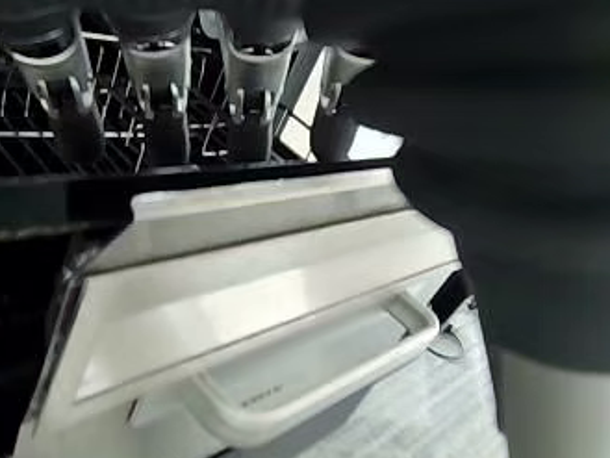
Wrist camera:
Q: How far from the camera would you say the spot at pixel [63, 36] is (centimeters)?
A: 12.5 centimeters.
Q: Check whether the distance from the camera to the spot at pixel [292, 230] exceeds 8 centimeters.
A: Yes.
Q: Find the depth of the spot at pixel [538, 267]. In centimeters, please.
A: 7.0 centimeters.
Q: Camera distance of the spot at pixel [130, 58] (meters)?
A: 0.155 meters.
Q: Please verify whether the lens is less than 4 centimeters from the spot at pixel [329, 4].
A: No.
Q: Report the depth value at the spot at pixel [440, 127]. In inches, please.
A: 2.7 inches.
